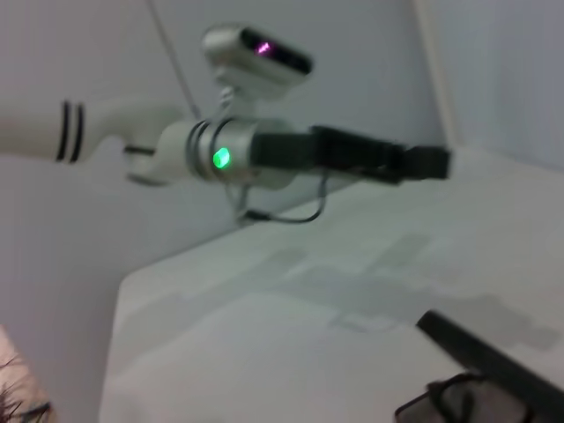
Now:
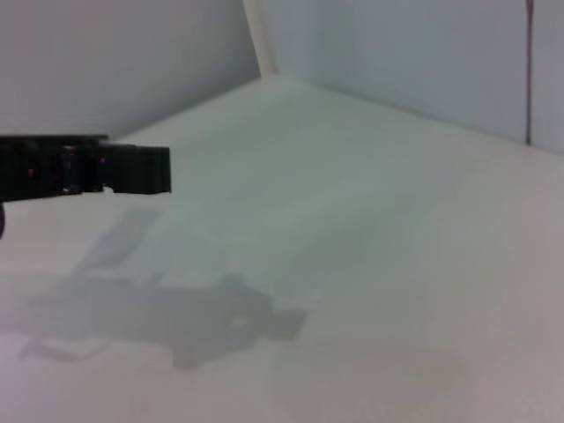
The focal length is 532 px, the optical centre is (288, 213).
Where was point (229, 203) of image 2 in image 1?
[414, 236]
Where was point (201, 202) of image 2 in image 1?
[392, 234]
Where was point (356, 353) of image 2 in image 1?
[504, 341]
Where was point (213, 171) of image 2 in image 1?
[403, 212]
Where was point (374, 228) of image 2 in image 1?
[532, 261]
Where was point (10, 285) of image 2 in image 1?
[257, 279]
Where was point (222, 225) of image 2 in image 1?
[408, 251]
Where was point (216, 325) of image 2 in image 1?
[400, 315]
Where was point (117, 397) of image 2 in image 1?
[332, 349]
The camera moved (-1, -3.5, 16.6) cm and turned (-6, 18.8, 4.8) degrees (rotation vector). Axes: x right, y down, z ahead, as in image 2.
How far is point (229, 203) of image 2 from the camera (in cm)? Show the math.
In image 1: (414, 236)
Lens distortion: small
Without the rotation = (414, 236) rotated by (6, -18.8, -4.8) degrees = (236, 177)
Shift in y = 177 - 203 = -26 px
Pixels from centre = 177 - 213 = -36 px
Depth = (focal length * move down - pixels from centre * move ahead) / shift = (532 * (-3.5) - (-36) * 16.6) / (-26) = (-1862 - (-597.6)) / (-26) = -1264.4 / (-26) = 48.6 cm
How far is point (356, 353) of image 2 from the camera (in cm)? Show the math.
In image 1: (504, 341)
Lens distortion: small
Without the rotation = (504, 341) rotated by (6, -18.8, -4.8) degrees = (323, 266)
Shift in y = 266 - 353 = -87 px
Pixels from centre = 266 - 213 = 53 px
Depth = (focal length * move down - pixels from centre * move ahead) / shift = (532 * (-3.5) - 53 * 16.6) / (-87) = (-1862 - 879.8) / (-87) = -2741.8 / (-87) = 31.5 cm
